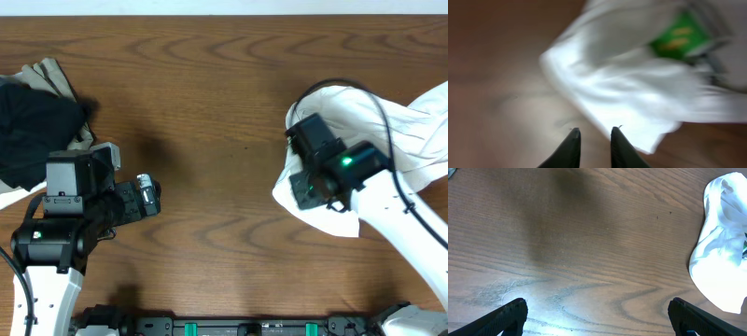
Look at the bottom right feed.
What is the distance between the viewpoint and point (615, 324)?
0.915ft

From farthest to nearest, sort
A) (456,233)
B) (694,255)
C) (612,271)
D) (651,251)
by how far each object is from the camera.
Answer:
(694,255)
(651,251)
(612,271)
(456,233)

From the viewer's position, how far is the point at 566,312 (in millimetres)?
249

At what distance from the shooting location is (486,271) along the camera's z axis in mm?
213

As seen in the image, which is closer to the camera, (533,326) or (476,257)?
(476,257)

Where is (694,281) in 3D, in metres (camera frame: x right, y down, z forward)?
(0.221, 0.067, 0.345)

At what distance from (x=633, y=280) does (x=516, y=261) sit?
20.5 cm

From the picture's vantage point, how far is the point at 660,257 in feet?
1.034

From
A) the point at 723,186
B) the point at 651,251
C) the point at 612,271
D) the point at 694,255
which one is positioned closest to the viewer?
the point at 612,271

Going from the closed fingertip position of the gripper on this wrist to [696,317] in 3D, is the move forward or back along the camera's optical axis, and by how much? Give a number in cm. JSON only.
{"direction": "back", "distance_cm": 2.4}

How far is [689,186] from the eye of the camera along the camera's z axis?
0.346 metres

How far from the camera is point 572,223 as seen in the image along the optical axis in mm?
255

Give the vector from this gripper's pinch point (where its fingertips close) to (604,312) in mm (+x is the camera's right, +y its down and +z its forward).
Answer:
(11, 75, 176)

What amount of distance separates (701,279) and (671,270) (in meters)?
0.092

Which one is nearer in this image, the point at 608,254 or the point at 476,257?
the point at 476,257

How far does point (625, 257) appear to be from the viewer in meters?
0.288

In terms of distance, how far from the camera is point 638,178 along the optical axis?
300mm

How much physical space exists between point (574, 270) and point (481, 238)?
0.462 feet

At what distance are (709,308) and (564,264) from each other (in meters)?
0.362

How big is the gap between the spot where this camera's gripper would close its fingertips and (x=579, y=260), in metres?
0.167

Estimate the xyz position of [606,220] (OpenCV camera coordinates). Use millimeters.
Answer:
(15, -58, 276)

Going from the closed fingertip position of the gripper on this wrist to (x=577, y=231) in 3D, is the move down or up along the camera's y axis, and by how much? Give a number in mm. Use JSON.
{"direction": "up", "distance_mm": 69}

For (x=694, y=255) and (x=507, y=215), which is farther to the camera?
(x=694, y=255)

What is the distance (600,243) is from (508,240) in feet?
0.476

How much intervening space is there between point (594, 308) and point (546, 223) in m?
0.164

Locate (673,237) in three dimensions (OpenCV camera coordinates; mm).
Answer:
(162, -32, 327)

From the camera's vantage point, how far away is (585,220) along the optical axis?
0.263 metres
